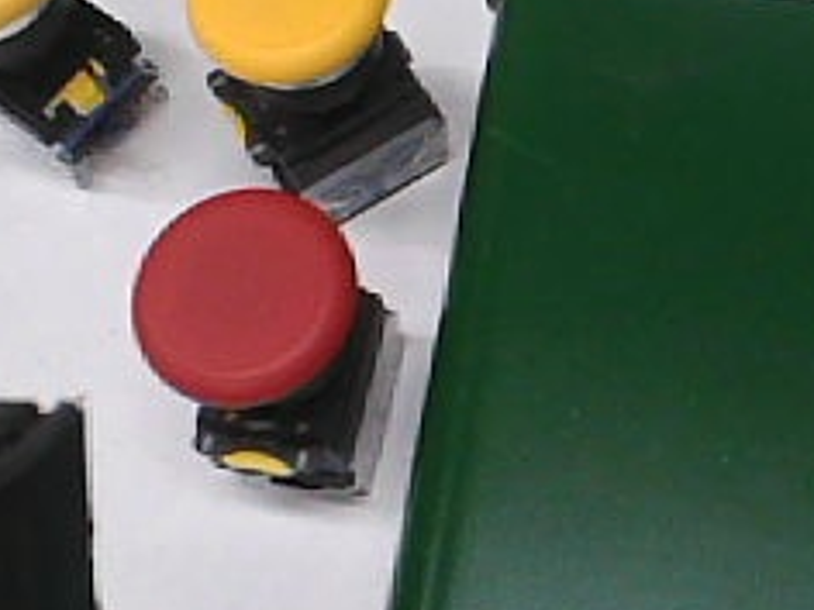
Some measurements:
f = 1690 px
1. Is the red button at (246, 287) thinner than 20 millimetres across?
No.
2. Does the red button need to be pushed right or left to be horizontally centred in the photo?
right
